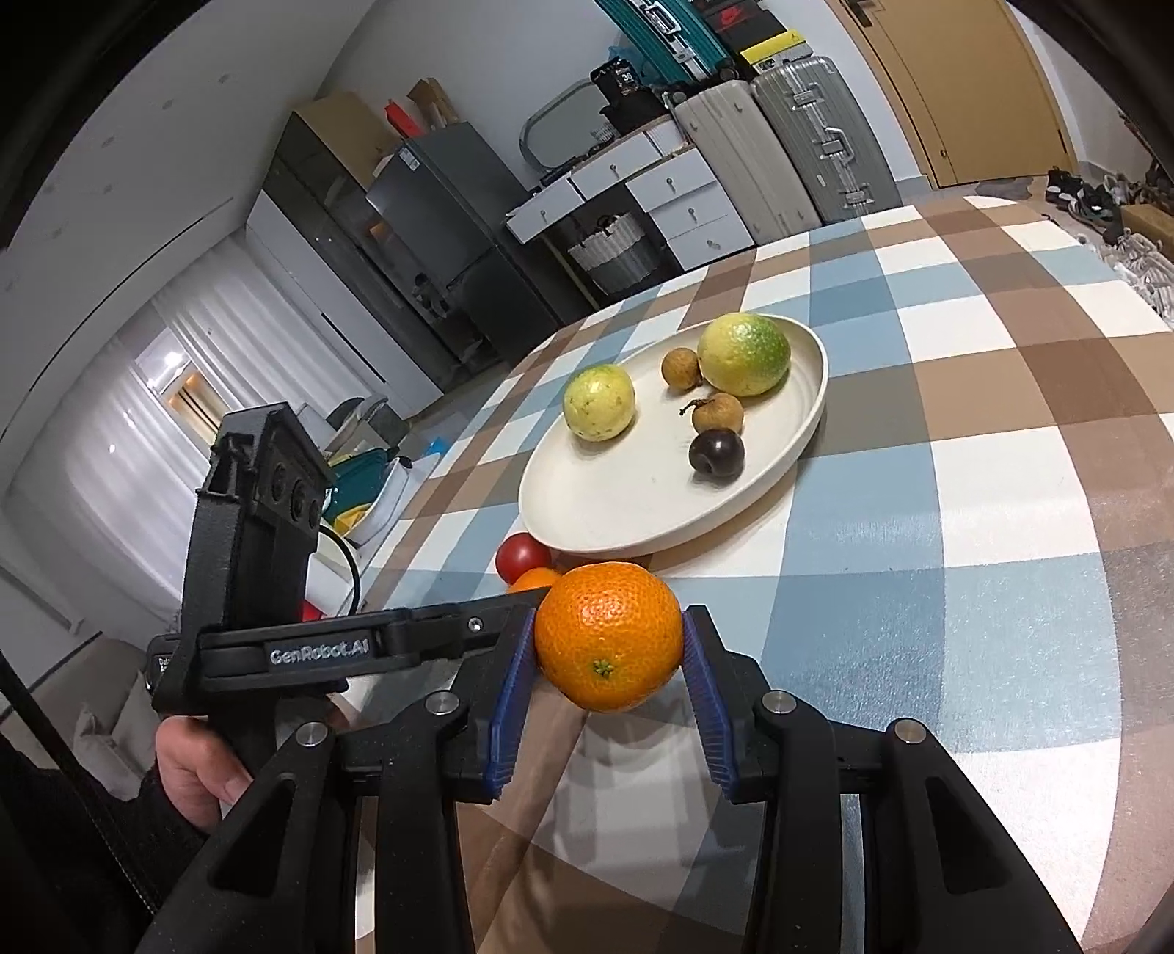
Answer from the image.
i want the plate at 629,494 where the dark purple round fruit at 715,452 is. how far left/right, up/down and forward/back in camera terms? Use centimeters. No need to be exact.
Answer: right by 4; up by 2; back by 5
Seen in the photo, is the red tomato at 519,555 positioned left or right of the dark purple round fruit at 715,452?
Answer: left
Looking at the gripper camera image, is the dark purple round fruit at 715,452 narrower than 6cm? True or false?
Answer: True.
